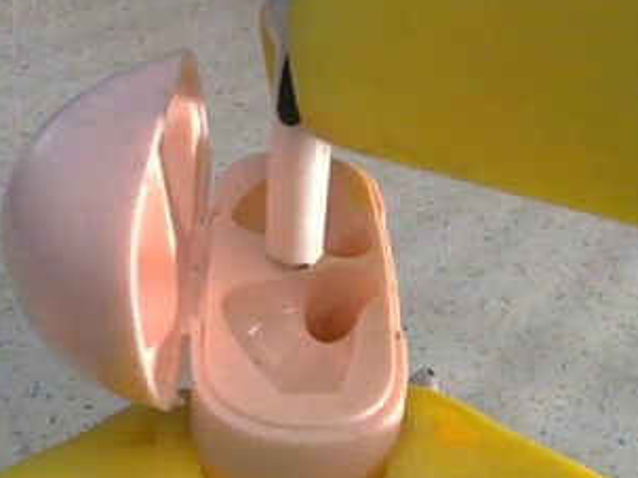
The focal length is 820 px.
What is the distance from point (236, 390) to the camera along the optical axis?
2.86 inches

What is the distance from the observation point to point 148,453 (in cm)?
7.4

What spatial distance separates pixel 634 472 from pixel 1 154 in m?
0.32

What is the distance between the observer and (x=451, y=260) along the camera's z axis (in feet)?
1.40

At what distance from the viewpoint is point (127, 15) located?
0.56 m

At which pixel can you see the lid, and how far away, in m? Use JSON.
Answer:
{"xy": [104, 232], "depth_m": 0.066}

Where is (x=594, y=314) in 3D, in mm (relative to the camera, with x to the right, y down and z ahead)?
(136, 37, 419)

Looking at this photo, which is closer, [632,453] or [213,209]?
[213,209]

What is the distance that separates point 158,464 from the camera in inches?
2.87

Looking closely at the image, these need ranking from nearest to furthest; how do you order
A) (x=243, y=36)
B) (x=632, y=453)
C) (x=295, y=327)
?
(x=295, y=327) < (x=632, y=453) < (x=243, y=36)

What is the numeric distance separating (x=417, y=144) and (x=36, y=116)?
1.332ft

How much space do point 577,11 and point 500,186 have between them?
1.5 cm

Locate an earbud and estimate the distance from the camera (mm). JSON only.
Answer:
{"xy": [297, 169], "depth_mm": 85}

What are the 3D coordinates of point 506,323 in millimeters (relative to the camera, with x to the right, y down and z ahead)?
(88, 39, 397)

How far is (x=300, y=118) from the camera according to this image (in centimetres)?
7.6

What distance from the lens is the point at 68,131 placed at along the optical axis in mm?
76

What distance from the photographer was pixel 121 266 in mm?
64

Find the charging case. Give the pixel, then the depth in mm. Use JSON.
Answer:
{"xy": [293, 377], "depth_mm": 79}

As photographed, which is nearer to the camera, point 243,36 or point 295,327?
point 295,327

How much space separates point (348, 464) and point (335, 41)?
0.04m
